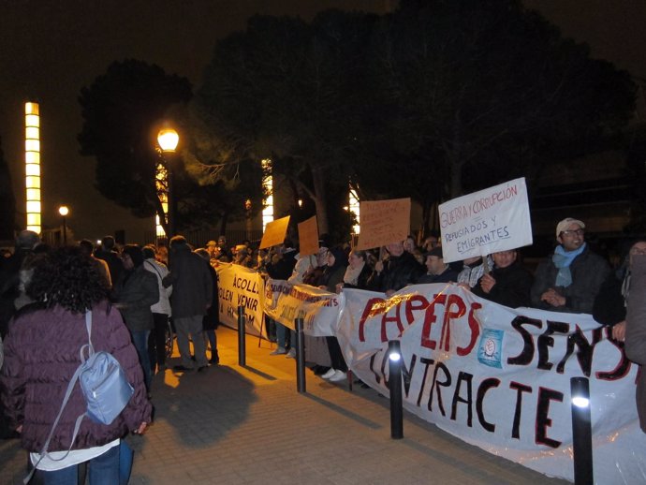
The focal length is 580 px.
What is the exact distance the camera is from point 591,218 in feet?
145

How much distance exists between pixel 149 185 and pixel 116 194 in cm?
209

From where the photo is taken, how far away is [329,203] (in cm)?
3538

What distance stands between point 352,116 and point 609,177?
2781 cm

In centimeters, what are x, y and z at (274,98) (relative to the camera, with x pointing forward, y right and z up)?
(2108, -174, 519)

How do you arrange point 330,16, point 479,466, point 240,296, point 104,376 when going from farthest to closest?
point 330,16
point 240,296
point 479,466
point 104,376

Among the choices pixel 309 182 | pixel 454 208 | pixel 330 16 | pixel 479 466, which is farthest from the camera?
pixel 309 182

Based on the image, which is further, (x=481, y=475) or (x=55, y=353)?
(x=481, y=475)

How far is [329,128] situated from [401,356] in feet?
54.3

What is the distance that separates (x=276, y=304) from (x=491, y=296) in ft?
15.5

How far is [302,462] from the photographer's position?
5.04 m

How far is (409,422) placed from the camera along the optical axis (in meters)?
6.02

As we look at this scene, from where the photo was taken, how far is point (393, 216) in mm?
7559

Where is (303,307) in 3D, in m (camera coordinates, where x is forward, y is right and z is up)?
(8.39, -0.28, -0.94)

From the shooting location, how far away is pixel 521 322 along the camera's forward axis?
15.6ft

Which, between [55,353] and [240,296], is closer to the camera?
[55,353]

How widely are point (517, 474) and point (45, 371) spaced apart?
11.7ft

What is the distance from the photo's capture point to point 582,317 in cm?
441

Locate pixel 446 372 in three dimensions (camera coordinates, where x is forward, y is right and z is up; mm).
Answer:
(5363, 1132, -1193)

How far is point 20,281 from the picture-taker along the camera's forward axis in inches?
199

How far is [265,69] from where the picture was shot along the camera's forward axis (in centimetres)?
2177

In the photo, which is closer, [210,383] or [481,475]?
[481,475]

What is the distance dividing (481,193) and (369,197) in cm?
2259
